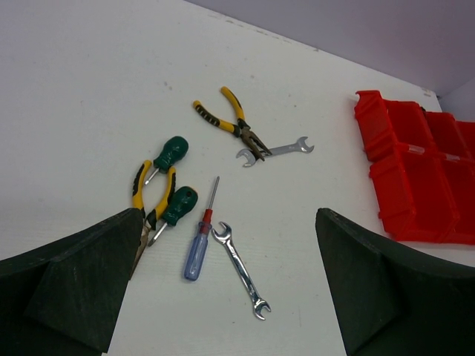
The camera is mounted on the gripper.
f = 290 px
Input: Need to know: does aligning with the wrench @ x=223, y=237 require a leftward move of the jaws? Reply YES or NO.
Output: YES.
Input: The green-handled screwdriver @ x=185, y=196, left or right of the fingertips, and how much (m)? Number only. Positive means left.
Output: 0.07
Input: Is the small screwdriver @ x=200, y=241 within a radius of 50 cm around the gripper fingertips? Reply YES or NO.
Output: YES.
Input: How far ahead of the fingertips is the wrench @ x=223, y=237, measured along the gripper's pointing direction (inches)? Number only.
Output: 5
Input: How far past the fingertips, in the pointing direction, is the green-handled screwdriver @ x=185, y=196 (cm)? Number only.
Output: 16
